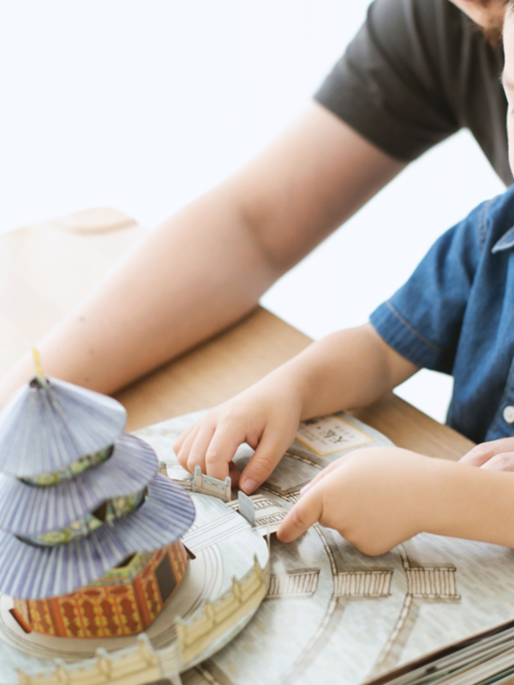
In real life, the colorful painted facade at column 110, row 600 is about 4.3 inches long.
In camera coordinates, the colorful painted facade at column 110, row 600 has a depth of 27.3 inches.
